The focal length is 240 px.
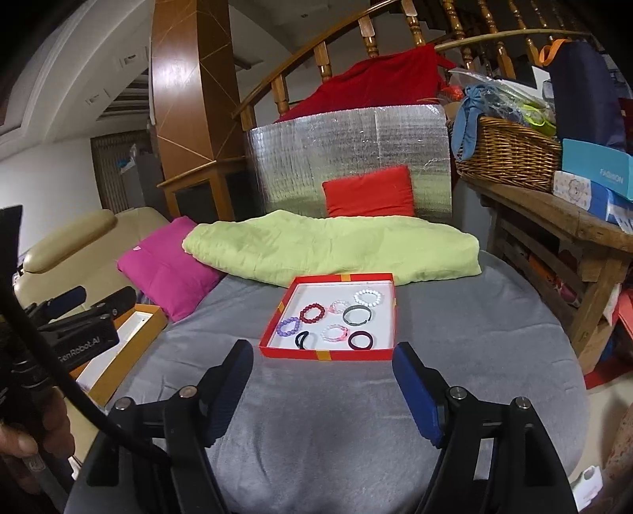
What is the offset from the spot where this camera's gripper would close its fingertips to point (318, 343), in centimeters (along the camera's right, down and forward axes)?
(-0.5, 9.4, 34.5)

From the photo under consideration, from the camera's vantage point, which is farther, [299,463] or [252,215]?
[252,215]

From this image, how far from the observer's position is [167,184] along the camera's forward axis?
105.6 cm

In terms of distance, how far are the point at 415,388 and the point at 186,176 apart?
130.5 cm

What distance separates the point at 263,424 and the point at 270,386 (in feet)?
0.251

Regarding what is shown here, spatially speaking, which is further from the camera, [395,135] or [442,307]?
[395,135]

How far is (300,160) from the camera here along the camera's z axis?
1.092m

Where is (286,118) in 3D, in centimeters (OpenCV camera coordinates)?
(-16.6, -77.8, 99.1)

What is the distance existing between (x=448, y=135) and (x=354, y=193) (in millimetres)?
520

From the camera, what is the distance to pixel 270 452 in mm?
287

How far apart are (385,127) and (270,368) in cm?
105.0

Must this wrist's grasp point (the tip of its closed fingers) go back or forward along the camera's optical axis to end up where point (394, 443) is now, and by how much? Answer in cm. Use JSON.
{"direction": "forward", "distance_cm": 14.1}

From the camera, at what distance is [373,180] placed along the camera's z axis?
3.325 feet

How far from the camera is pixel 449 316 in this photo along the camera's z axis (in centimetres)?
47.5

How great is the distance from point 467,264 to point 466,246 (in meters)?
0.047

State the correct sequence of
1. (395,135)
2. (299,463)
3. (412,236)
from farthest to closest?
(395,135) → (412,236) → (299,463)

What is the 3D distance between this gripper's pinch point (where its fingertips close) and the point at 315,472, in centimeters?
26.1

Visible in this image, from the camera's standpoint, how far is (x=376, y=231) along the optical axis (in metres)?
0.709

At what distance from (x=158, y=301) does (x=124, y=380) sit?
0.912ft

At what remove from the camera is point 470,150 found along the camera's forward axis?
0.569 m

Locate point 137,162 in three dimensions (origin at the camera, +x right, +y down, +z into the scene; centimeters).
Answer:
(-325.5, -206.2, 303.5)

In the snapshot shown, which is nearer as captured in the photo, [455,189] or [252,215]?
[455,189]

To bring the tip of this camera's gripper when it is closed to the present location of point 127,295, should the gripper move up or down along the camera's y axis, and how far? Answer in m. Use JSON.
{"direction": "up", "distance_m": 0.022}

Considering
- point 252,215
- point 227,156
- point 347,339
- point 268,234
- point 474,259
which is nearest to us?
point 347,339

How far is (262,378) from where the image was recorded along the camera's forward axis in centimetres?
41.8

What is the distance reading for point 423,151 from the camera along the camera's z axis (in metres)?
0.915

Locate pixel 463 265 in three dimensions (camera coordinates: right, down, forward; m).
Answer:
(0.374, -0.033, 0.561)
